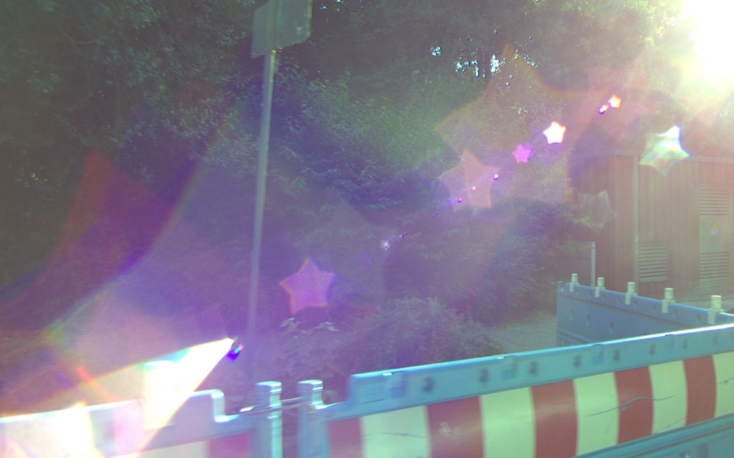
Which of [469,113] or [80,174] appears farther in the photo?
[469,113]

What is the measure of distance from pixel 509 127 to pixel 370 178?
319 centimetres

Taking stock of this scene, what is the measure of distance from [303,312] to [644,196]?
739 cm

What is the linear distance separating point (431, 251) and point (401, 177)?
1.15 metres

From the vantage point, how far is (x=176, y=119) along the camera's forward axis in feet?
22.1

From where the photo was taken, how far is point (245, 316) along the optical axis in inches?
308

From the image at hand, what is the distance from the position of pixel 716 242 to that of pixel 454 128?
7576 mm

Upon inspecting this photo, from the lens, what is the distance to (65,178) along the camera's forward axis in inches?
323

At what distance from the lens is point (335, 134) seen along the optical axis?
27.4 feet

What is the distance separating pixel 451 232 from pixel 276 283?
2.73m

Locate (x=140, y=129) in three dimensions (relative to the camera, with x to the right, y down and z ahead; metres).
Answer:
(-2.53, -1.08, 6.69)

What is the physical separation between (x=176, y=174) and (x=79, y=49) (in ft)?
6.15

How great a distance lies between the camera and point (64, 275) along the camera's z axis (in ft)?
24.0

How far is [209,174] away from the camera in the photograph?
8.18m

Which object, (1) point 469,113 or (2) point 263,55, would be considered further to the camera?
(1) point 469,113

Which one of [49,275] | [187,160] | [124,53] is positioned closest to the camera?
[124,53]

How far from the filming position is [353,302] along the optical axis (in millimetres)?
8077

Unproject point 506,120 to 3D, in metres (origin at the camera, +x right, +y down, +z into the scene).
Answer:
(2.59, -1.93, 10.34)

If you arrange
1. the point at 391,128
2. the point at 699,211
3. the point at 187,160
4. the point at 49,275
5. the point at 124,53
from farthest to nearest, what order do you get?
the point at 699,211, the point at 391,128, the point at 187,160, the point at 49,275, the point at 124,53

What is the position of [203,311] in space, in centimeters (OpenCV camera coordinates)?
(-211, 103, 768)

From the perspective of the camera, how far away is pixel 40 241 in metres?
7.50

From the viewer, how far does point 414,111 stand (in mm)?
9518

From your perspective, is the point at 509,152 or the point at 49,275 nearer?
the point at 49,275
